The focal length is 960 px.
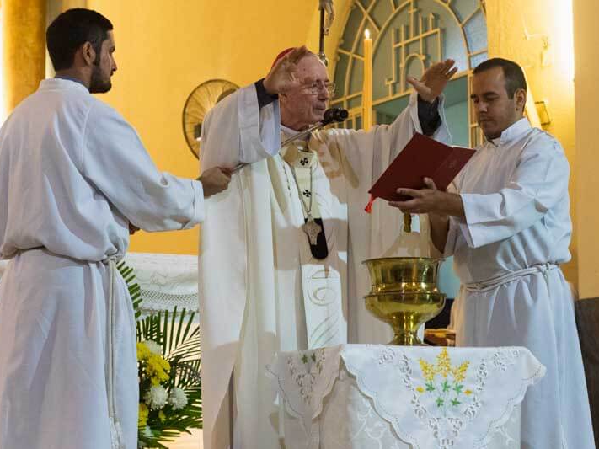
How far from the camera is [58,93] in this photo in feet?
11.3

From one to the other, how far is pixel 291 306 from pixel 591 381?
1940mm

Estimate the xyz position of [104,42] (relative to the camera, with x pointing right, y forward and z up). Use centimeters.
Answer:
(-73, 356, 68)

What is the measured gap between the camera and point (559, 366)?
4.04 m

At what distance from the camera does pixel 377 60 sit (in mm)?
8938

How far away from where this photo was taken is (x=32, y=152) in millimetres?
3354

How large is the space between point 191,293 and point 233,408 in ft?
5.67

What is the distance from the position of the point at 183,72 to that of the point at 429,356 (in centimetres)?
800

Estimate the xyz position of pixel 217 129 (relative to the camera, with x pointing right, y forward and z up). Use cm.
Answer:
(-35, 405, 40)

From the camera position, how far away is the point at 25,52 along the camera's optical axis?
454 inches

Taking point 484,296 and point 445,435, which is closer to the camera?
point 445,435

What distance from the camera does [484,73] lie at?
4.30m

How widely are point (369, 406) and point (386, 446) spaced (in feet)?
0.46

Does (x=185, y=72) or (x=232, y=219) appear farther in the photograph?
(x=185, y=72)

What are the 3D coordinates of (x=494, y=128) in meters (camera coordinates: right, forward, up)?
(0.88, 4.35, 0.44)

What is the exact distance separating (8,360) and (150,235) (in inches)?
298

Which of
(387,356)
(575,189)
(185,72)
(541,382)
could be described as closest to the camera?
(387,356)

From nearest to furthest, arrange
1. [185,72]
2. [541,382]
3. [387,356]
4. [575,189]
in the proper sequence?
[387,356], [541,382], [575,189], [185,72]

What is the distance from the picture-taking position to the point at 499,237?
12.7 ft

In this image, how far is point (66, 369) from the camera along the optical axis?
10.8 ft

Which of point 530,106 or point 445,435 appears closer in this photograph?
point 445,435

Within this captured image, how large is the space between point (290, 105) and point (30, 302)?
1562mm

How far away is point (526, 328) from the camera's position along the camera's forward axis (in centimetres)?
400
